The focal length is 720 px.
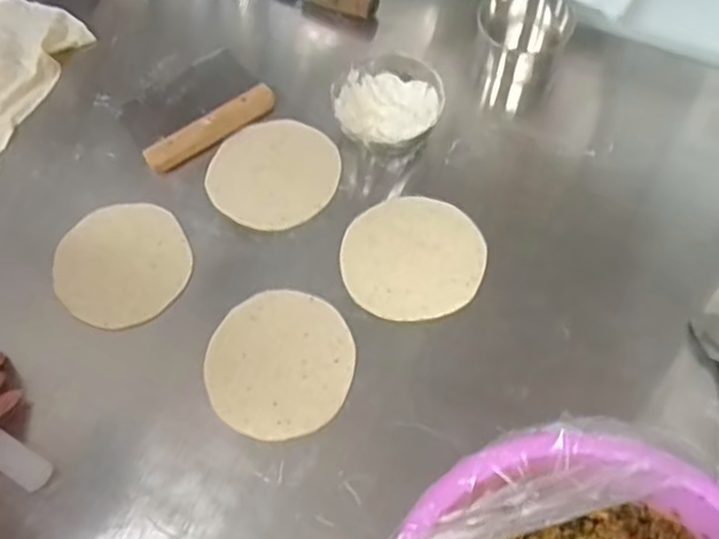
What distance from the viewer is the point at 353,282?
0.671 metres

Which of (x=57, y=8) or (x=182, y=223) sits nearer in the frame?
(x=182, y=223)

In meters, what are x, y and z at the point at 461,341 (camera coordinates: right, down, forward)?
(0.091, 0.064, 0.645)

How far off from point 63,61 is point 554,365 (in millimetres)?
621

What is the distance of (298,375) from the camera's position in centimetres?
62.8

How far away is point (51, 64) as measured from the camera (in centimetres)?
79.0

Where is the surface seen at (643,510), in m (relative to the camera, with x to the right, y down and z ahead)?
(0.207, 0.176, 0.531)

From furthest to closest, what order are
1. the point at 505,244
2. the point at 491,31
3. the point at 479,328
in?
the point at 505,244 → the point at 491,31 → the point at 479,328

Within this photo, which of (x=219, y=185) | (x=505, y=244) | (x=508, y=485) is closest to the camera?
(x=508, y=485)

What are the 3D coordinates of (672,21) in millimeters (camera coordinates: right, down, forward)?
(329, -262, 769)

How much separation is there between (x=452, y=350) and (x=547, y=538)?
18.0cm

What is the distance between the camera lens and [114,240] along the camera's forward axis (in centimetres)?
68.5

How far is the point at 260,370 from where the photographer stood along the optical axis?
0.630 m

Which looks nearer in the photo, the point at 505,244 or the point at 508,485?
the point at 508,485

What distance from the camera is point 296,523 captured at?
576mm

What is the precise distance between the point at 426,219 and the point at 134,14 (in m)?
0.591

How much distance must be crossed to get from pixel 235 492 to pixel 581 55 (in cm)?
60.3

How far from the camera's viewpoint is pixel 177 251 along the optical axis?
689mm

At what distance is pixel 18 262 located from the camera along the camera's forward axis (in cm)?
73.0

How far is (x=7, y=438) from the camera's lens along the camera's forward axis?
1.919 feet

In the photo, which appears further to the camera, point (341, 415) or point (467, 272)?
point (467, 272)

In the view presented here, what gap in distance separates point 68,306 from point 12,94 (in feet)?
0.919

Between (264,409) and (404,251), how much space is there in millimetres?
197
